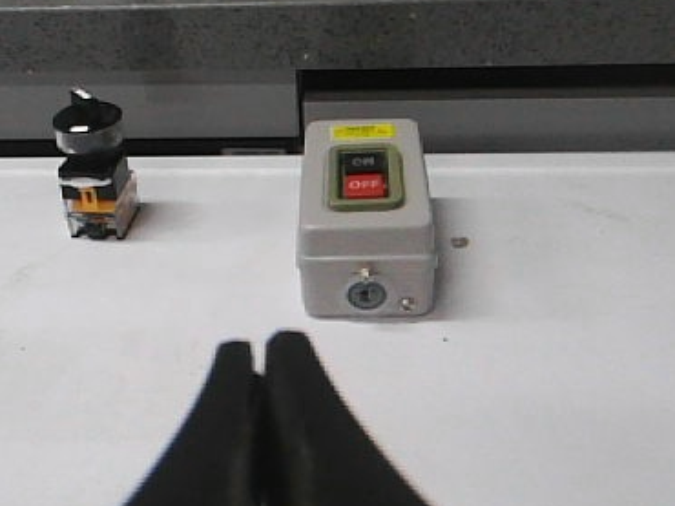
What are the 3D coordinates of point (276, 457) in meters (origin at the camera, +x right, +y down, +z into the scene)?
(-0.006, 0.019, 0.088)

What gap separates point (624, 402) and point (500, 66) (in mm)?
200

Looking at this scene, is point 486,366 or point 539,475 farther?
point 486,366

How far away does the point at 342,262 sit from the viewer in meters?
0.38

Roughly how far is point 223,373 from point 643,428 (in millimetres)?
279

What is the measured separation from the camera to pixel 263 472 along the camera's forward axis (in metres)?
0.09

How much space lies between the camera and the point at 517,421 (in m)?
0.35

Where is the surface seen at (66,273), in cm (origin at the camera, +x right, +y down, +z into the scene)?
(-13.2, 1.0, 43.3)

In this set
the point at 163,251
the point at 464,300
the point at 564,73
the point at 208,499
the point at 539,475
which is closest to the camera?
the point at 208,499

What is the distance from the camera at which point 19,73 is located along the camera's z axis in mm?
502

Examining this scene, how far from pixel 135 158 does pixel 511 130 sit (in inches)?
8.67

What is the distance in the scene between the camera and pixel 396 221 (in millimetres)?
373

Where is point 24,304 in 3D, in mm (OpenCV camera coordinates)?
(-146, 24, 413)

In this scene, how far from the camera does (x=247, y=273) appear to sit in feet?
1.42

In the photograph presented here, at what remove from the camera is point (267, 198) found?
1.604 feet

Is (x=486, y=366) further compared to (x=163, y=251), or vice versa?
(x=163, y=251)

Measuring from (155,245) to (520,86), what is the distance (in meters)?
0.22

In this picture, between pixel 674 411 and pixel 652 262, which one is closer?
pixel 674 411

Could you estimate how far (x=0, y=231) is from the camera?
464 mm

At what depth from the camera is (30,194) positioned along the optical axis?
496 mm

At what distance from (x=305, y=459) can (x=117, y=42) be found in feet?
1.43

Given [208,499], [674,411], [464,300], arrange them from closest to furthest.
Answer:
[208,499], [674,411], [464,300]

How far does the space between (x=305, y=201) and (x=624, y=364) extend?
0.469 ft
